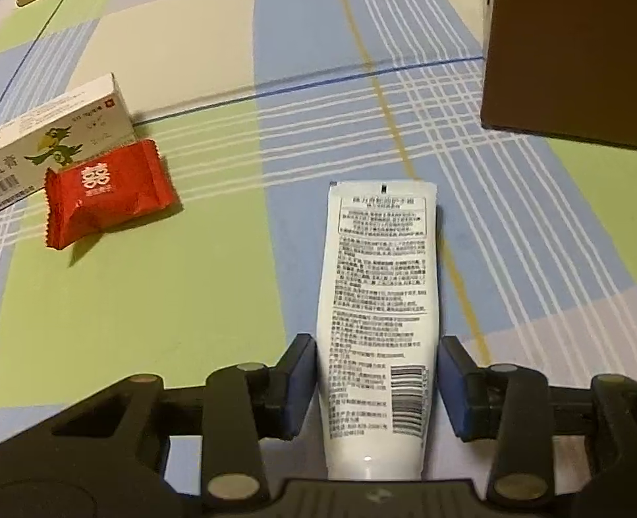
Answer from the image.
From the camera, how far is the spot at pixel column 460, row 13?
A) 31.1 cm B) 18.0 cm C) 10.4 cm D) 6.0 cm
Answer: A) 31.1 cm
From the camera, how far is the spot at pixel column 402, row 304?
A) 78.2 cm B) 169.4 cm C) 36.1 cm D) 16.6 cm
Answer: D) 16.6 cm
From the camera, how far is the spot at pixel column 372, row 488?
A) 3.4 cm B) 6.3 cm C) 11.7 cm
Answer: B) 6.3 cm
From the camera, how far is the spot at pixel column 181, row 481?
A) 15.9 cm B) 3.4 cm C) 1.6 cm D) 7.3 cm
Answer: A) 15.9 cm
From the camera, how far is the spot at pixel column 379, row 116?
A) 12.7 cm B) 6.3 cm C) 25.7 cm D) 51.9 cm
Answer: C) 25.7 cm
